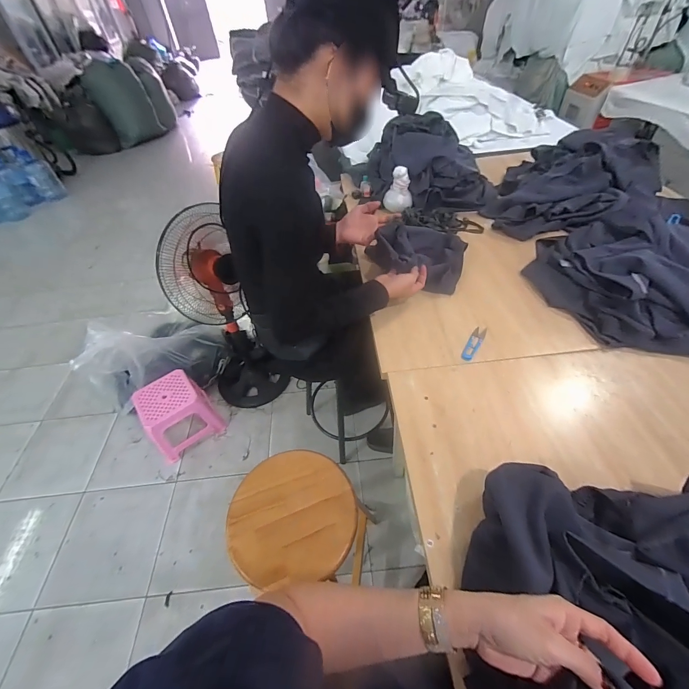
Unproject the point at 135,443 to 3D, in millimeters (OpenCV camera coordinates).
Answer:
(-936, 446, 1469)

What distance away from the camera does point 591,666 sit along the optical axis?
0.876 ft

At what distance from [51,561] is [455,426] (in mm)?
1530

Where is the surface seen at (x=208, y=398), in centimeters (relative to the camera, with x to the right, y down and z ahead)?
(-67.8, 26.8, 163.2)

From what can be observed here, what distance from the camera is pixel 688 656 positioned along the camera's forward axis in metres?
0.354

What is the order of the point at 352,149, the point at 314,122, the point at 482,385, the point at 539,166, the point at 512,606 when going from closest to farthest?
the point at 512,606
the point at 314,122
the point at 482,385
the point at 539,166
the point at 352,149

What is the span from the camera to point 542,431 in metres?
0.639

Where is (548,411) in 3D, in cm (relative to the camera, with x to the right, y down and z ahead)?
(41.3, 13.5, 66.4)

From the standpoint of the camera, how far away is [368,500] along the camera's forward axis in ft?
4.218

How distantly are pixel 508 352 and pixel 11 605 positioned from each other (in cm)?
175.1

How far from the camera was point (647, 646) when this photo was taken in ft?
1.227

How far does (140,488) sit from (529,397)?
4.890 feet

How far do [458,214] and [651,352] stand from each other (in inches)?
27.44

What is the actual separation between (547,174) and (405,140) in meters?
0.510

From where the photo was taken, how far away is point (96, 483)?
1366mm

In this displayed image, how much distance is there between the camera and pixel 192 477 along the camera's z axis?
54.00 inches

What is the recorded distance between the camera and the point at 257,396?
1.677 metres

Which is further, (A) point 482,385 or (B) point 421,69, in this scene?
(B) point 421,69

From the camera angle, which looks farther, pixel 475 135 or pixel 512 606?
pixel 475 135

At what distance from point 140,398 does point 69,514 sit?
501 millimetres

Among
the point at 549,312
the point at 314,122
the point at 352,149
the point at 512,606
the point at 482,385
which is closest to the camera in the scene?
the point at 512,606

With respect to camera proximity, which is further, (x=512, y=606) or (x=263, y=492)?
(x=263, y=492)

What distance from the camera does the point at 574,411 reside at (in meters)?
0.648
